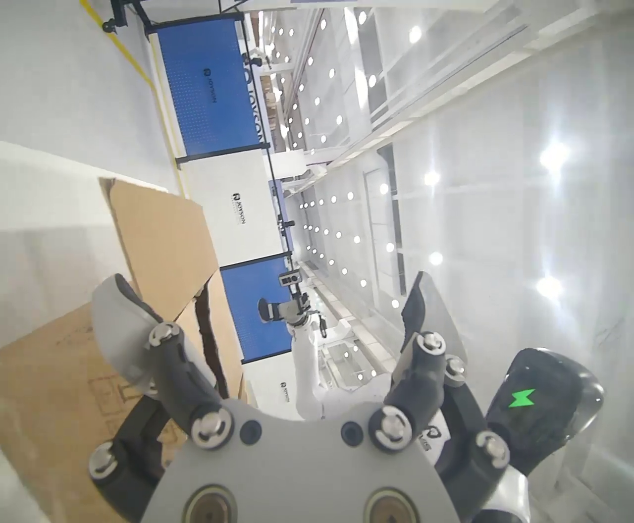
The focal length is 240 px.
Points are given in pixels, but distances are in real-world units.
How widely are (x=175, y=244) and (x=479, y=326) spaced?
567.6 centimetres

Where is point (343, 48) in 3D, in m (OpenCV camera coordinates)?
(0.940, -4.992, 5.208)

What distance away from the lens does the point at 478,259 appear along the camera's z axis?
4322 mm

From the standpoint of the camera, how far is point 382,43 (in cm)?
445.8

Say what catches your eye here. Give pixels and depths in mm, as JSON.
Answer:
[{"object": "box", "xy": [159, 237], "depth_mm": 194}]

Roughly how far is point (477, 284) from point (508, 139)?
2525 millimetres

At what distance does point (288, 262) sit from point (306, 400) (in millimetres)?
2575

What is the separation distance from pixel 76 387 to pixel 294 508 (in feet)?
0.67

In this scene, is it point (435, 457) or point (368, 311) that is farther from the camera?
point (368, 311)

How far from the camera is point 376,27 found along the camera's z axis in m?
4.56

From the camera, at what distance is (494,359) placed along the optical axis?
4333 millimetres

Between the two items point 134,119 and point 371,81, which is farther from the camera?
point 371,81

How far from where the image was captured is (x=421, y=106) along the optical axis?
4.28 meters

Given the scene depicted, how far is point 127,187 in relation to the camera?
154mm

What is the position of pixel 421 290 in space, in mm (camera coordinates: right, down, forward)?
(55, 12, 110)

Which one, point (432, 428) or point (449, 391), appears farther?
point (432, 428)

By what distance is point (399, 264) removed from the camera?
594.7 centimetres

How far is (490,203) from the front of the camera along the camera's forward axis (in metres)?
3.97
